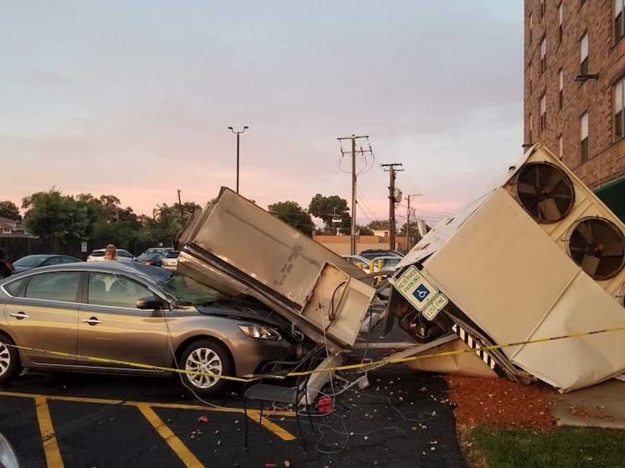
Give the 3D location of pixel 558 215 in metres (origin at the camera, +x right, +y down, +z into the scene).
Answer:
(2.78, -0.21, 6.05)

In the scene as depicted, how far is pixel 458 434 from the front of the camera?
4914 millimetres

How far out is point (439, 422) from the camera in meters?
5.23

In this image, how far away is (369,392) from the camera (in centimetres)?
631

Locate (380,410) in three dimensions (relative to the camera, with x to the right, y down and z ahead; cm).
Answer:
(72, 187, 564)

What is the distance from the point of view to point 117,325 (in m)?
6.19

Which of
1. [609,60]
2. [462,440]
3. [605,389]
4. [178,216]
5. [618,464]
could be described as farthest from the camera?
[178,216]

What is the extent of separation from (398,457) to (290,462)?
89 cm

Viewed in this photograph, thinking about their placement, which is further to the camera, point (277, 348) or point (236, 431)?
point (277, 348)

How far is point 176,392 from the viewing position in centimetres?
627

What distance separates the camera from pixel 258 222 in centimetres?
648

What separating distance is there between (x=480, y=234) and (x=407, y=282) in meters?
0.95

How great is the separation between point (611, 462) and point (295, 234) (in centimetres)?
389

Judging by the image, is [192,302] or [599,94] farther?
[599,94]

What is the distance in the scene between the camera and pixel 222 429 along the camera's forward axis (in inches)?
198

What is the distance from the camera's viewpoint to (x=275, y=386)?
5.97 m

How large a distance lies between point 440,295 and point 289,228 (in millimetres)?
1971

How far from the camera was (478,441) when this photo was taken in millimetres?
4528

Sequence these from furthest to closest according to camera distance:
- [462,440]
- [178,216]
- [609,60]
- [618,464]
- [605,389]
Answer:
[178,216] > [609,60] > [605,389] > [462,440] > [618,464]

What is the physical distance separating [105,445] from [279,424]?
1.59m

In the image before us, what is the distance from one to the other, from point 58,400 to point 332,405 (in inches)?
121

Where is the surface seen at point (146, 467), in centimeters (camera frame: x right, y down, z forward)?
(-132, 186, 423)

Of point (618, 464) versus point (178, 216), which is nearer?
point (618, 464)
